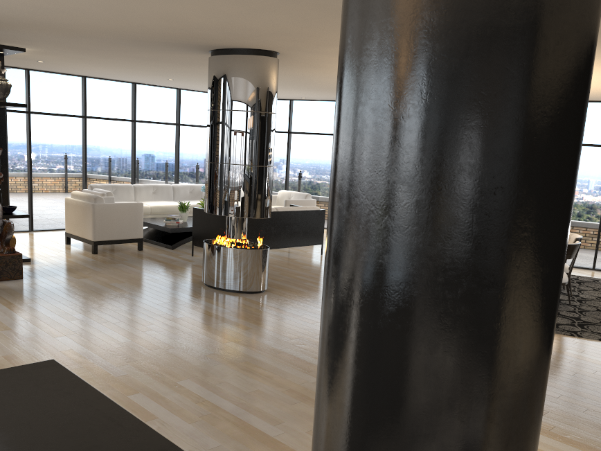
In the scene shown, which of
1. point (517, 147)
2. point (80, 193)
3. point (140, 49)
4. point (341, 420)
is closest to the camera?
point (517, 147)

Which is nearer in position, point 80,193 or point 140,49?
point 140,49

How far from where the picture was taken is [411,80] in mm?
1997

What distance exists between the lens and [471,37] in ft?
6.38

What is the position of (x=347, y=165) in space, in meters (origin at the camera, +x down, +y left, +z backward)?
(-0.21, -0.16, -2.15)

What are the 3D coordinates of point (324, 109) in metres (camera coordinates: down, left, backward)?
(-2.46, -0.51, -13.26)

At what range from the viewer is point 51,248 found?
30.3ft

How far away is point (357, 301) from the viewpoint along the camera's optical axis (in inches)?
84.6

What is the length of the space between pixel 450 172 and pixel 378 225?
0.29 m

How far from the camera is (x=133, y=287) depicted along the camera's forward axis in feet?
23.4

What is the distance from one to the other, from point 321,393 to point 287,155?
11.6m

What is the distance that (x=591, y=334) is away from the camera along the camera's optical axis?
6233 mm

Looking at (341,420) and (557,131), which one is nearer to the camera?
(557,131)

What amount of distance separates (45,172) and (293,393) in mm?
8159

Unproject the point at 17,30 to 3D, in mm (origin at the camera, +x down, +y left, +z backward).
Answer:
(-2026, 2956, -6530)

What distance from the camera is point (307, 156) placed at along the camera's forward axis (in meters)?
13.5

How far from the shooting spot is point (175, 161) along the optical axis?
1260cm

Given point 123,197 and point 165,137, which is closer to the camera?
point 123,197

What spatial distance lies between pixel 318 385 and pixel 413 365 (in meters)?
0.43

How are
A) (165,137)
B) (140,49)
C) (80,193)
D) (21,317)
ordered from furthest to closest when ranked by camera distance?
1. (165,137)
2. (80,193)
3. (140,49)
4. (21,317)

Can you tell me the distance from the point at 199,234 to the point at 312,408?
5405 millimetres

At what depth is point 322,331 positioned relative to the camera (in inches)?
91.1

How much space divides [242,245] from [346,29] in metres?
5.22
